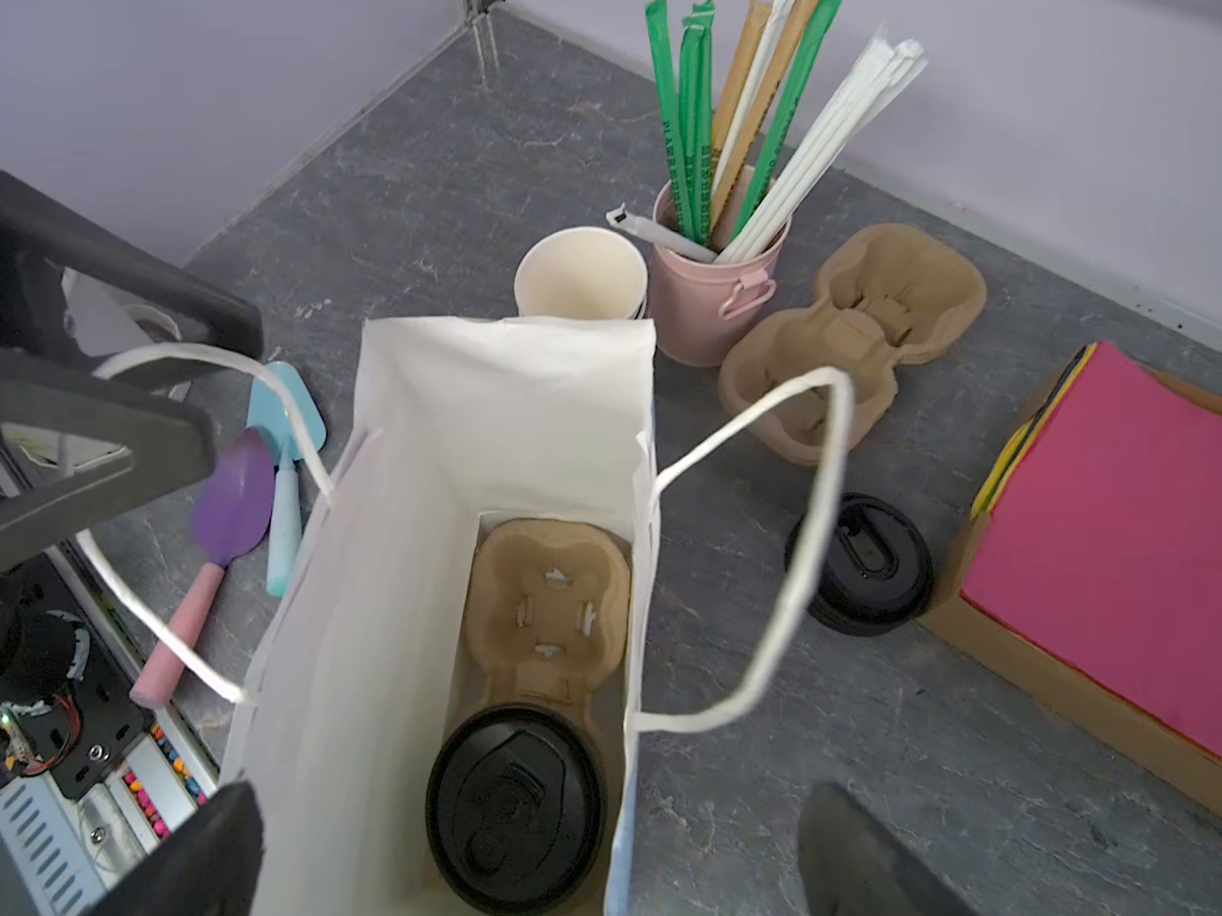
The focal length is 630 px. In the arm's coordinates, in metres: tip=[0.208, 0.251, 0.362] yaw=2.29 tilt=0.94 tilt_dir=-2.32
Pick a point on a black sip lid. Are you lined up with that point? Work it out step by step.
Black sip lid: at (513, 780)
Where the gripper would land if it went straight down: (584, 807)
Gap right in the picture ≈ -0.033 m
Gap up in the picture ≈ 0.011 m
Picture right, in the arm's axes = (cos(yaw), sin(yaw)) = (cos(2.29), sin(2.29)) = (-0.659, 0.752)
Picture up, in the arm's axes = (-sin(yaw), cos(yaw)) = (-0.752, -0.659)
Move = gap right · picture right + gap up · picture up = -0.033 · (-0.659, 0.752) + 0.011 · (-0.752, -0.659) = (0.013, -0.032) m
Target = tip + move = (0.208, 0.251) + (0.013, -0.032) = (0.221, 0.219) m
Distance to move = √(0.013² + (-0.032)²) = 0.035 m
Lined up (within 0.02 m)? 0.035 ≥ 0.02, so no
